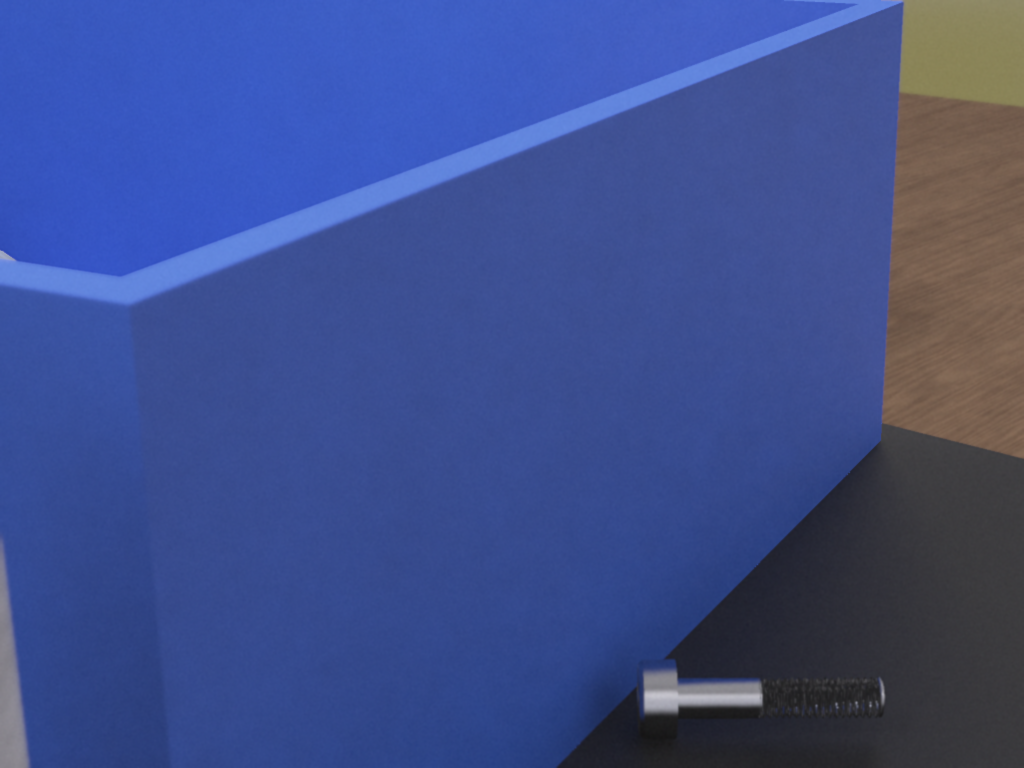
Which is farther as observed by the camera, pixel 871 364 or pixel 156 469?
pixel 871 364

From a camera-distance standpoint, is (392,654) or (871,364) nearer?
(392,654)

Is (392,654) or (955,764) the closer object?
(392,654)

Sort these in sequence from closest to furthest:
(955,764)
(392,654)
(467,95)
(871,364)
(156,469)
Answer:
(156,469) < (392,654) < (955,764) < (871,364) < (467,95)

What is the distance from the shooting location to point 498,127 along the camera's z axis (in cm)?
52.2

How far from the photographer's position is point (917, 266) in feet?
11.598

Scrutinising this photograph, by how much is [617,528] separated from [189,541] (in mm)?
134

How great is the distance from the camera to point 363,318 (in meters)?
0.261

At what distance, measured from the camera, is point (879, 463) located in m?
0.486

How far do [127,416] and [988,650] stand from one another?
0.226 m

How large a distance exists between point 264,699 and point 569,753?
0.108 metres

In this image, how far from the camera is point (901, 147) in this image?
4.595 metres

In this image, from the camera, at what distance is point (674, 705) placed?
34.4 centimetres

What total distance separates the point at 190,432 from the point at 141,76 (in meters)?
0.375

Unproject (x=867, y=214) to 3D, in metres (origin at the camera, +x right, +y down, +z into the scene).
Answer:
(0.091, -0.043, 0.462)

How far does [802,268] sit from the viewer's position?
0.424 metres

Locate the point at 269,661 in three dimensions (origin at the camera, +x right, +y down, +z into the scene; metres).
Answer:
(-0.034, 0.039, 0.253)

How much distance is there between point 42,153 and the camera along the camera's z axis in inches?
24.08

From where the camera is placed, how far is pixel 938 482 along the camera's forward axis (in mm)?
472

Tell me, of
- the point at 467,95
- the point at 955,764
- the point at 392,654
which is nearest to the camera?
the point at 392,654

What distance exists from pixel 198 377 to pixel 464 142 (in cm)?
30.8

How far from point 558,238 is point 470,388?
3.6cm

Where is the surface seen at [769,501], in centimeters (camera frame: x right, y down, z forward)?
(6.1, 2.8, 42.8)
